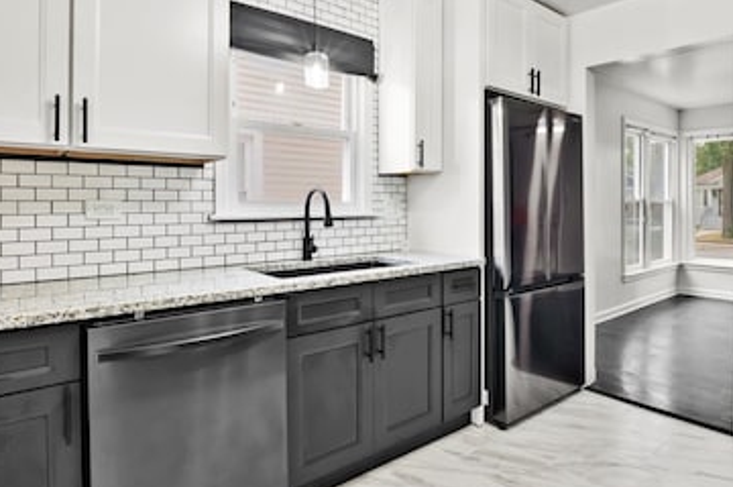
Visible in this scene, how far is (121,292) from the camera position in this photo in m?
1.99

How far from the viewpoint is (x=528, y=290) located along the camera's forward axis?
3.13m

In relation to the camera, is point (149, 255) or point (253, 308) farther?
point (149, 255)

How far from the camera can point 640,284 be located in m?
6.22

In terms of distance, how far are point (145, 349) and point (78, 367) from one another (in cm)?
19

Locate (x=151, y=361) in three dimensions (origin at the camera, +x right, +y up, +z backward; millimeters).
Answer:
(-703, -383, -1862)

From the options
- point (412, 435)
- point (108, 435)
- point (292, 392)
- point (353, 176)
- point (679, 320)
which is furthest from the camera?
point (679, 320)

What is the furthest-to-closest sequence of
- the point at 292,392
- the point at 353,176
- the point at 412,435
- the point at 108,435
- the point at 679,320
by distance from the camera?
the point at 679,320, the point at 353,176, the point at 412,435, the point at 292,392, the point at 108,435

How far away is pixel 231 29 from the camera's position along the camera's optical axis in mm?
2646

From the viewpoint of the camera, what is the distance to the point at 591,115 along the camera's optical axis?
3.62m

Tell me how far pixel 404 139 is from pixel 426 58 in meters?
0.52

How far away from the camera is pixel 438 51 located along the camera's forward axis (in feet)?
10.3

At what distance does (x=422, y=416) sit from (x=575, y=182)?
185 cm

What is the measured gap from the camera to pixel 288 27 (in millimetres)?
2817

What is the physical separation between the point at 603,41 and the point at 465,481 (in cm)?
285

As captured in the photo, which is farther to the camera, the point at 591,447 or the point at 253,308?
the point at 591,447

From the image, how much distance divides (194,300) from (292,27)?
65.7 inches

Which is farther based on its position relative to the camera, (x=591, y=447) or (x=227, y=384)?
(x=591, y=447)

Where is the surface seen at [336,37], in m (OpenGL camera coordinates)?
(-0.16, 1.22, -3.03)

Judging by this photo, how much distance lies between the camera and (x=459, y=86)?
3.07m

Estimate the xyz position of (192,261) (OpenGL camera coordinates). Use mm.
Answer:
(-830, -74, -2660)

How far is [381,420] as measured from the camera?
2591 millimetres

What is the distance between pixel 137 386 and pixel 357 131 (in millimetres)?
1953
